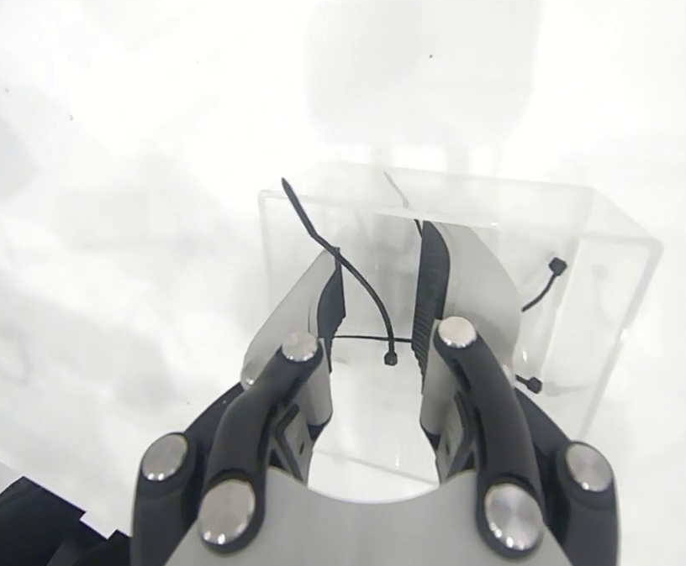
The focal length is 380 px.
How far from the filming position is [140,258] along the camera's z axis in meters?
0.18

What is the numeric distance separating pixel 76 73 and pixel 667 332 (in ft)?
0.77

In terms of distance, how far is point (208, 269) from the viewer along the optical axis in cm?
17.1

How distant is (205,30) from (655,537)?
0.26 metres

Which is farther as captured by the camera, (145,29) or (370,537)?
(145,29)

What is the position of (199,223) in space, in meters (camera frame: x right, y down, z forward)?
(-0.059, -0.026, 0.161)

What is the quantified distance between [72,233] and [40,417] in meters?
0.17

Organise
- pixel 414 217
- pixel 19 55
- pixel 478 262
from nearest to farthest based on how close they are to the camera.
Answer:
1. pixel 478 262
2. pixel 414 217
3. pixel 19 55

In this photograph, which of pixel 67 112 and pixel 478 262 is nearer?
pixel 478 262

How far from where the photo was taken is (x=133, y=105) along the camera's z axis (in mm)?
145

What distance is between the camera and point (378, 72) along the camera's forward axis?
0.11 meters

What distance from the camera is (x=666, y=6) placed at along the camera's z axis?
0.266 feet

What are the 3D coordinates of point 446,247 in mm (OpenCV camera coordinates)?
(30, -11, 104)

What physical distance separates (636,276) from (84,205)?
223 mm

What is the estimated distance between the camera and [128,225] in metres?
0.17

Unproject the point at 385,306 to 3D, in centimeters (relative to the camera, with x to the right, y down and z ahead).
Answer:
(1.8, 0.8, 14.9)

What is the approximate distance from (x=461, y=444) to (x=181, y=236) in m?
0.14

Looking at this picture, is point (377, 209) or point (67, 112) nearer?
point (377, 209)

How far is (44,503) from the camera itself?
2.565 feet

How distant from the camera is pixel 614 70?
0.297 ft

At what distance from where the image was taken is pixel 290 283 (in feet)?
0.52

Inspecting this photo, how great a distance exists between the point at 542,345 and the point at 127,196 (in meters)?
0.18

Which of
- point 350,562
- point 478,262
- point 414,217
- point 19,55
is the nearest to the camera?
point 350,562
